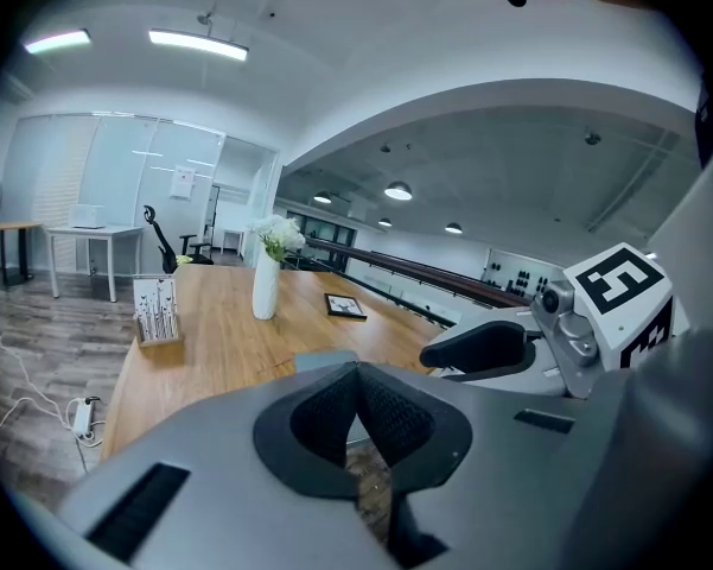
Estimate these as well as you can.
(1) Depth-wise, which is further back, the spot at (516, 282) or the spot at (430, 171)?
Solution: the spot at (516, 282)
(2) What's the distance between the spot at (306, 209) and the spot at (300, 181) in centimetres?
Solution: 96 centimetres
(3) Measured from the camera, is the spot at (405, 384) farther than the spot at (300, 181)? Answer yes or no.
Solution: no
